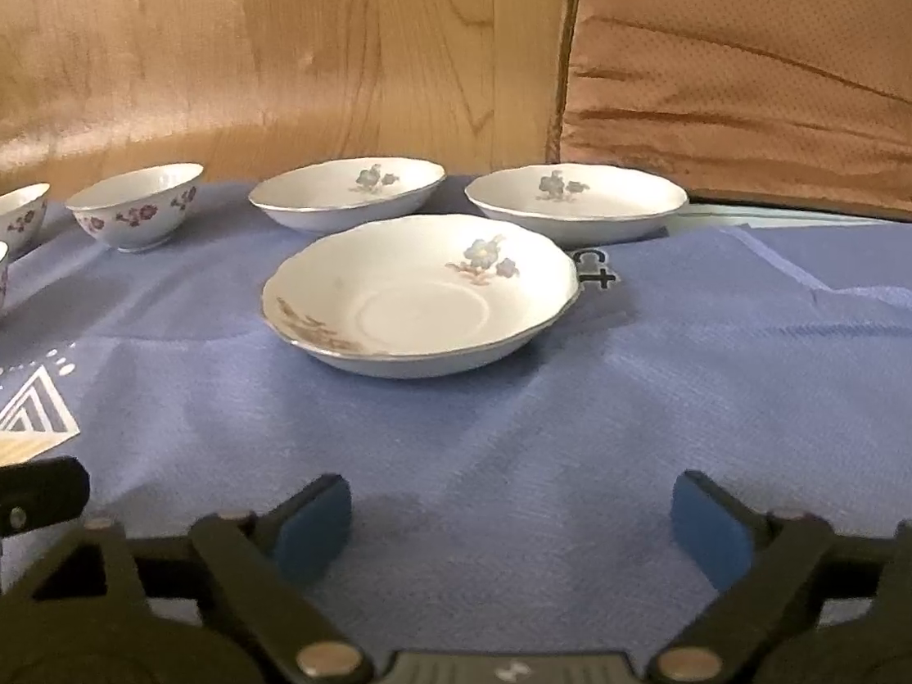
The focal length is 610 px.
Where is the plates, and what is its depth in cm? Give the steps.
Location: (420, 305)
Edges: (261, 309), (580, 284)
Apparent size = sqrt((580 - 261)^2 + (309 - 284)^2) = 320 px
Physical size: about 11.8 cm
Depth = focal length * physical size / apparent size = 610 * 11.8 / 320 = 22.5 cm
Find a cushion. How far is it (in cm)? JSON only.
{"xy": [772, 19], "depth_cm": 35.9}
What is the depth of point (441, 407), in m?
0.196
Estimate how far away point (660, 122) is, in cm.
40.8
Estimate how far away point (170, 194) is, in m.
0.293
